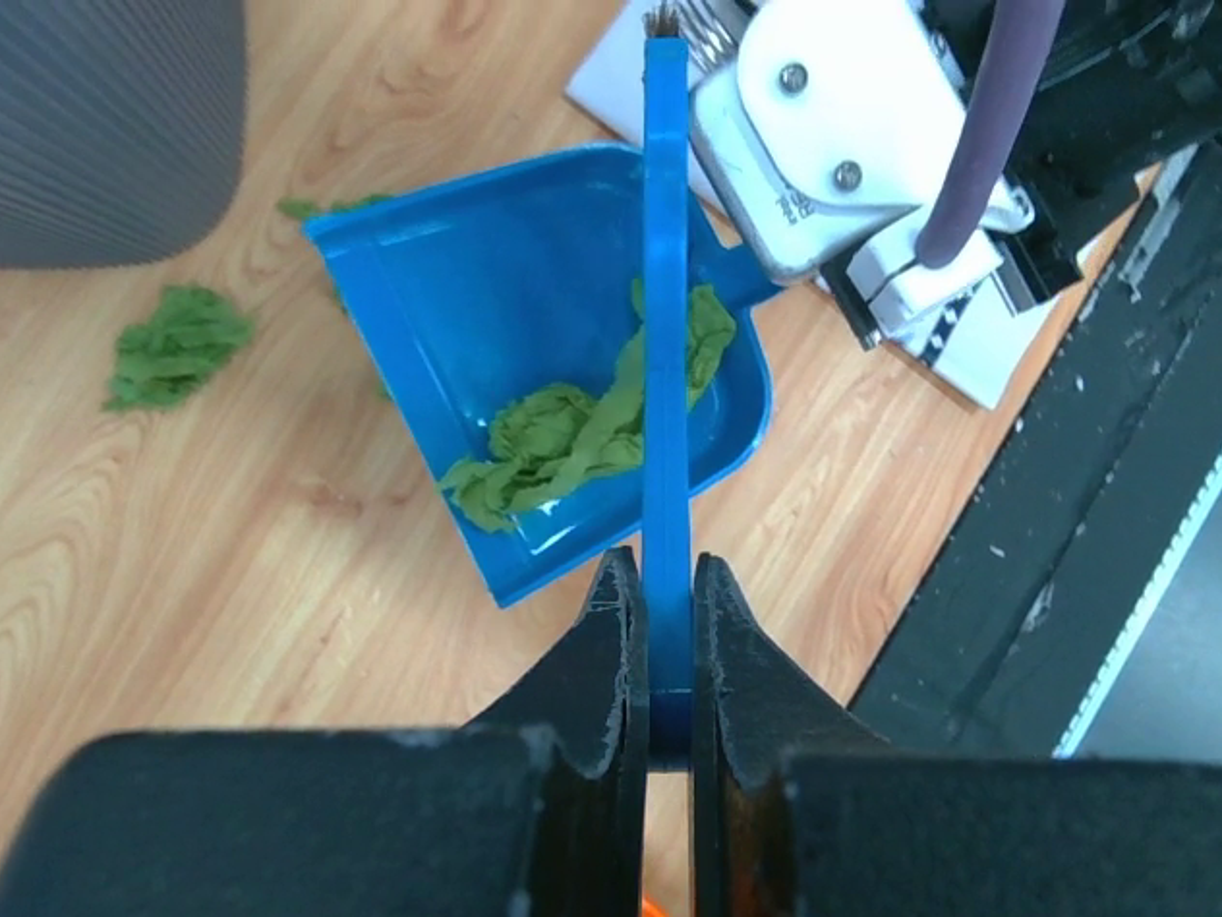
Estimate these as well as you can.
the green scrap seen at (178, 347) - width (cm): 4.0
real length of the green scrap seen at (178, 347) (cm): 7.4
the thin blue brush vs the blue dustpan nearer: thin blue brush
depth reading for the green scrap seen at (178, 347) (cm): 38.4
